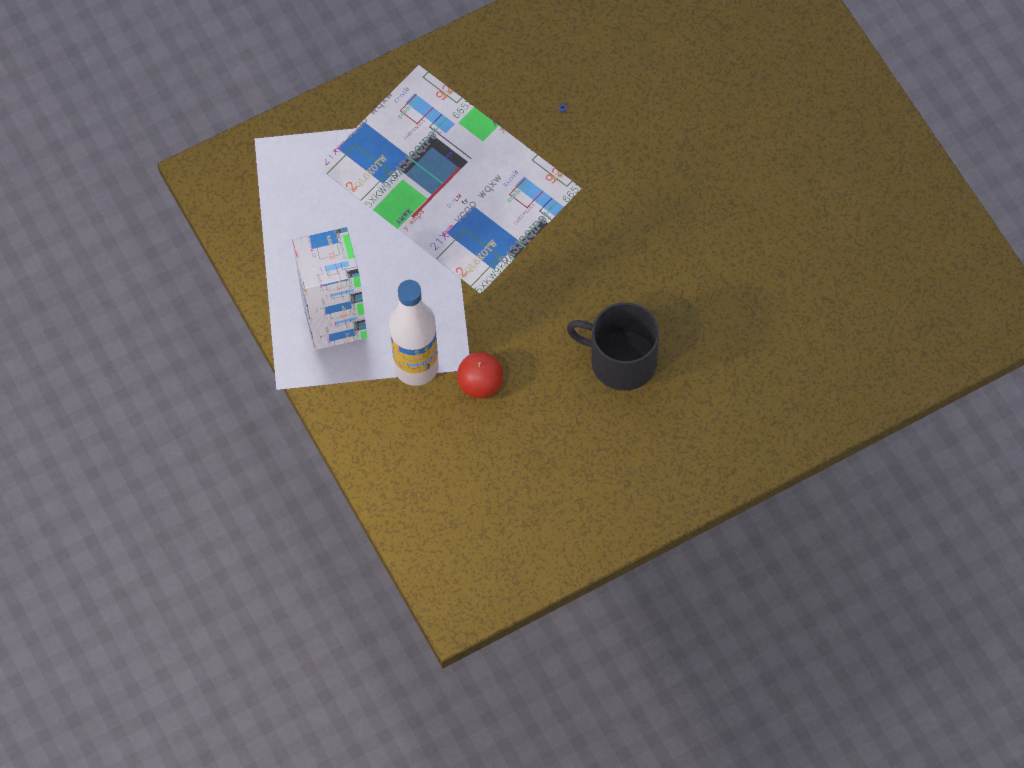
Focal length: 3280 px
Range to the mug at (621,345)? Answer: About 438 centimeters.
Depth of the box at (330,288) from the viewer? Answer: About 423 centimeters.
the depth at the bottle at (413,336)? Answer: About 423 centimeters.
How far back from the lens is pixel (412,182)? Answer: About 449 centimeters.
Distance of pixel (344,67) from the lens? Answer: About 539 centimeters.
what is the distance from camera to pixel (0,221) minus the distance to pixel (410,171) Answer: About 78 centimeters.
